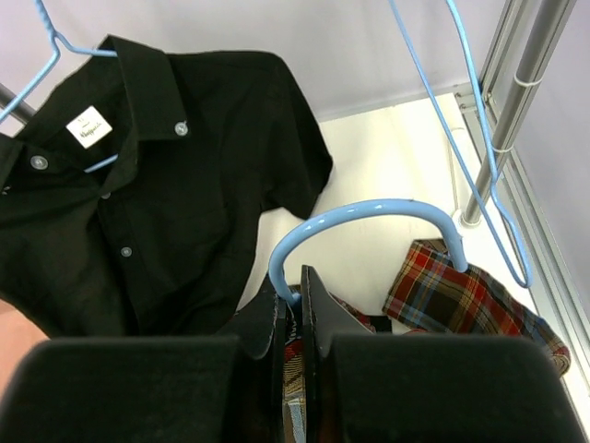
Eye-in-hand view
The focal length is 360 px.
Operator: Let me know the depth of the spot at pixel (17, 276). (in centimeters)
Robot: Approx. 35.7 centimeters.
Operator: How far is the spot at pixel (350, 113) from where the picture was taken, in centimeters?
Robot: Approx. 75.9 centimeters.
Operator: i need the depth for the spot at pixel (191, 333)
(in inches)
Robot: Approx. 21.6 inches.
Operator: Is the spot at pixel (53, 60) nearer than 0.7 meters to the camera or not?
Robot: Yes.
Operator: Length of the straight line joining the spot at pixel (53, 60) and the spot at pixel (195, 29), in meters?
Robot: Approx. 0.320 meters.
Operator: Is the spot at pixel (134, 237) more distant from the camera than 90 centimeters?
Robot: No.
